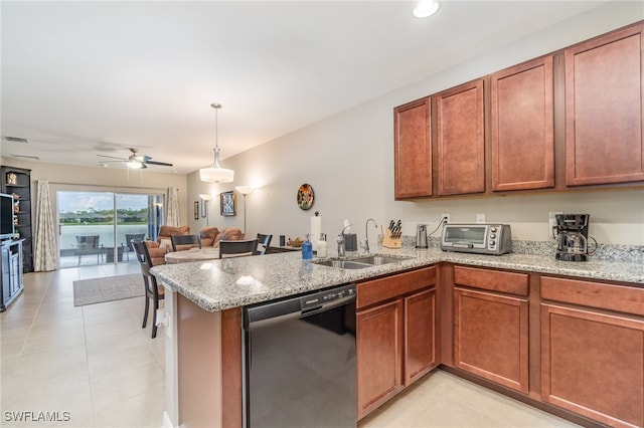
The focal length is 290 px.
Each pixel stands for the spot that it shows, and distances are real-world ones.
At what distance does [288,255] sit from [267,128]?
293cm

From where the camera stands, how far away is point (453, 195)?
250cm

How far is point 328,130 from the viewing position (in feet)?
13.8

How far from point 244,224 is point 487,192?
16.6 ft

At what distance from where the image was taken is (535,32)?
7.49 feet

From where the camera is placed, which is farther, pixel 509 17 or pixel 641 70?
pixel 509 17

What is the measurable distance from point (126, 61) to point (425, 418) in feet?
12.0

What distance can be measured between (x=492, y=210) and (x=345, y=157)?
1.93 m

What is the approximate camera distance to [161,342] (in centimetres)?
290

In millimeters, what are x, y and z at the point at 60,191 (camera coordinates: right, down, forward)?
(-6483, -562, 7234)

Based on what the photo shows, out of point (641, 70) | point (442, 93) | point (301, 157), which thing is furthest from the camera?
point (301, 157)

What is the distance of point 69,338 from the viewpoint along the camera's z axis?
298 centimetres

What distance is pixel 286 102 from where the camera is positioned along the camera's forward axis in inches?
144

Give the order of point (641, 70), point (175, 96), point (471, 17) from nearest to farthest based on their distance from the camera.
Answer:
point (641, 70) < point (471, 17) < point (175, 96)

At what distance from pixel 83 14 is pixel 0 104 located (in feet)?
8.65

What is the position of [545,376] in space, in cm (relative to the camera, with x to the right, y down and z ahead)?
(135, 98, 175)

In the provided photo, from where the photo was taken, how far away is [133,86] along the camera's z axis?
3.12 m

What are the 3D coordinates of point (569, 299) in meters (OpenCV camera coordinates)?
(1.40, 0.49, 1.66)

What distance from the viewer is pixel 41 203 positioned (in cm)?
680

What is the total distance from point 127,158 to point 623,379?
316 inches

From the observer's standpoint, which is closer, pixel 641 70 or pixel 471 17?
pixel 641 70

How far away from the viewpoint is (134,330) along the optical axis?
3.19 metres

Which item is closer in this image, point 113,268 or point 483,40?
point 483,40
